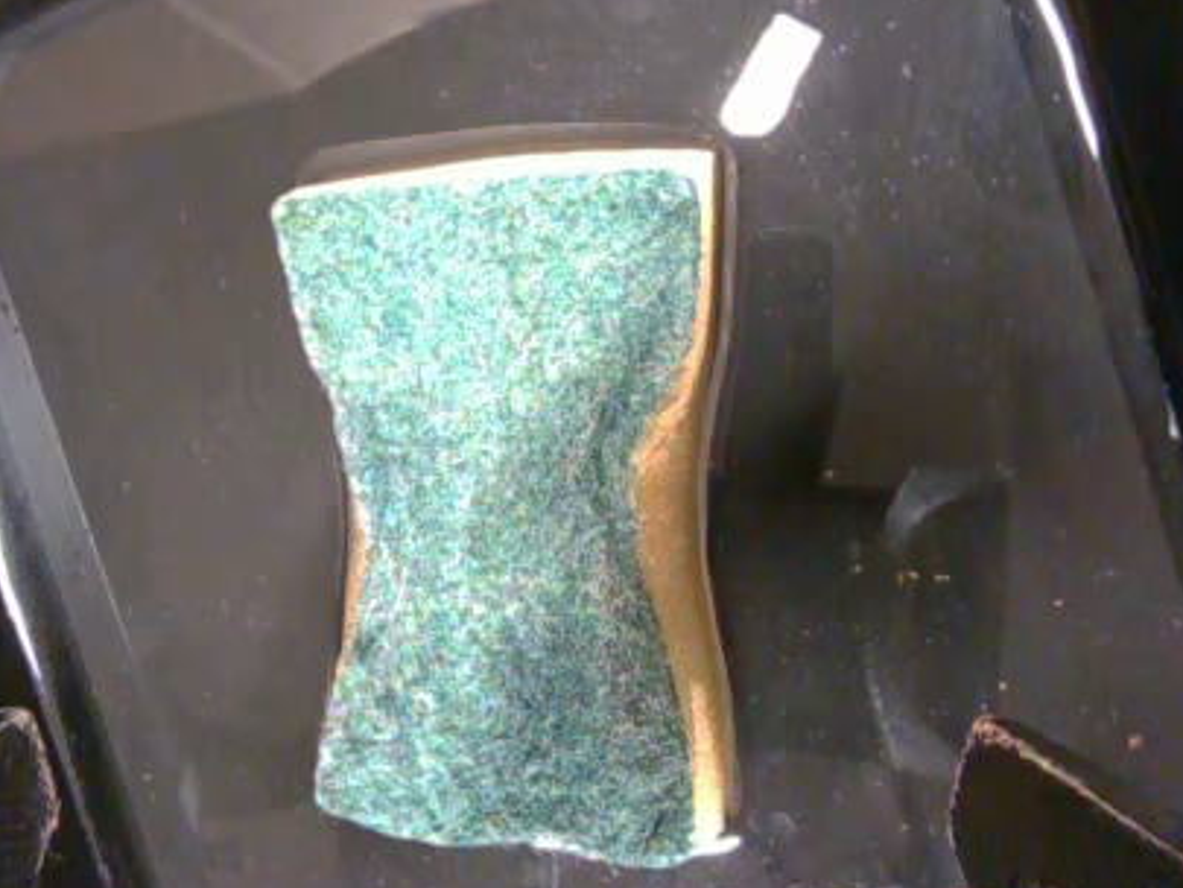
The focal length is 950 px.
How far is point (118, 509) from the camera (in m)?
0.16
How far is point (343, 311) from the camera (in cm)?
12.1
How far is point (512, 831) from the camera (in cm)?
12.4
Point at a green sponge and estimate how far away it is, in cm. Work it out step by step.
Location: (506, 486)
Edges: (486, 179), (486, 842)
Span in the image = 842 − 179 = 663 px
Physical span ≈ 8.6 cm
Distance = focal length × physical span / span in the image = 950 × 8.6 / 663 = 12.3 cm
